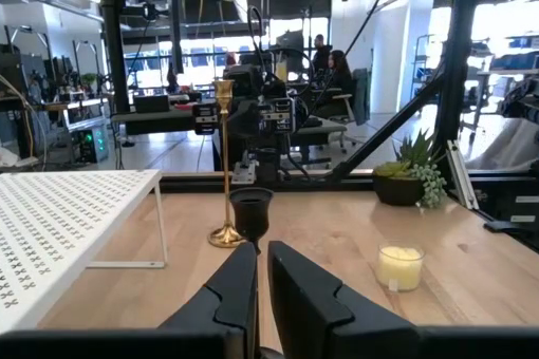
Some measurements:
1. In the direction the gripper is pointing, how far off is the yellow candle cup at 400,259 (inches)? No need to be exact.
The fingertips would draw level with the yellow candle cup at 400,259 after a forward move of 10 inches.
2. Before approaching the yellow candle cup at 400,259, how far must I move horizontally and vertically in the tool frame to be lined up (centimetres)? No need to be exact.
Aligning the claw with the yellow candle cup at 400,259 in the tool frame takes 19 centimetres to the right and 15 centimetres down.
